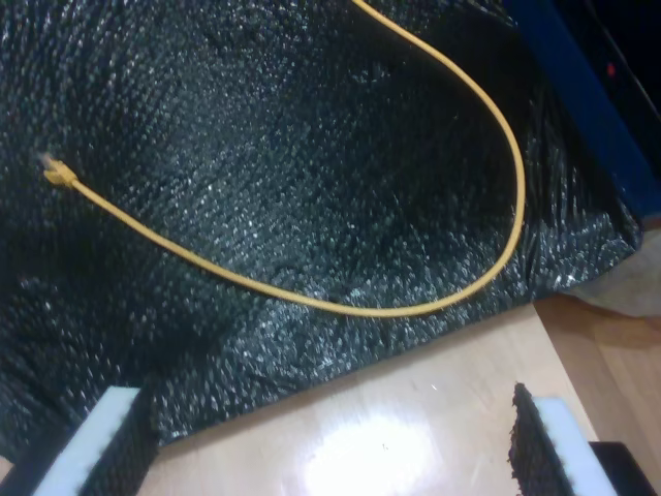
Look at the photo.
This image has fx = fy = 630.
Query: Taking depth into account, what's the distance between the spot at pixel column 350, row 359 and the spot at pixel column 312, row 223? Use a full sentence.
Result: The real-world distance between the spot at pixel column 350, row 359 and the spot at pixel column 312, row 223 is approximately 0.116 meters.
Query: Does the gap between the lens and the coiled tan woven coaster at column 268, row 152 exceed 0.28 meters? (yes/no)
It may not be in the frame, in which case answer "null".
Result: null
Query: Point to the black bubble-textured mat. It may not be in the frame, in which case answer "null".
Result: column 259, row 135
